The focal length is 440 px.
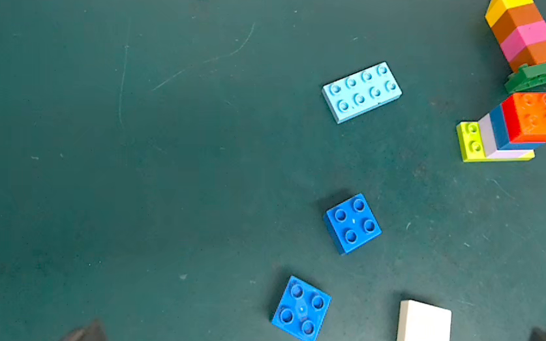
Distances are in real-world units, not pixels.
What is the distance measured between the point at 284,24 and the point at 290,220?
0.538ft

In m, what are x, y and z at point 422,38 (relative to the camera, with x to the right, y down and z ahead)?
(0.141, -0.117, 0.387)

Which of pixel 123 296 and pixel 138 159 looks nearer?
pixel 123 296

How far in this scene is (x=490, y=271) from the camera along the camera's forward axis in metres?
0.336

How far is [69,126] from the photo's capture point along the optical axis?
35.2 cm

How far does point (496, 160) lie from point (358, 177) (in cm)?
12.0

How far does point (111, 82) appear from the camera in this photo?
362 mm

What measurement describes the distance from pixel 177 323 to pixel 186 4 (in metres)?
0.243

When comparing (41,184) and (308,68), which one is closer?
(41,184)

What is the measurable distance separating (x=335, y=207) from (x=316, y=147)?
5.2cm

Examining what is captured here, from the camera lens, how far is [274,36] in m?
0.381

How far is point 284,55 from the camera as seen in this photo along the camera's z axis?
0.376 metres

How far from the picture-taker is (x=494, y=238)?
342 millimetres

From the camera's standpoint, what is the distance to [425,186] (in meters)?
0.351

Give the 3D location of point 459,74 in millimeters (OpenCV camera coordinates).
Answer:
(172, -83, 379)

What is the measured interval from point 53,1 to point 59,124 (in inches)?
4.20

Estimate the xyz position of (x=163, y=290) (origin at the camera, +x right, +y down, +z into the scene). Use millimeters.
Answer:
(-73, 75, 325)

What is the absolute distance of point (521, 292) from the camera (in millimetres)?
332

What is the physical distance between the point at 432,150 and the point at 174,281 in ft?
0.731

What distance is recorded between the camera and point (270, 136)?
1.170 feet

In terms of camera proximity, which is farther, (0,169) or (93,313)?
(0,169)
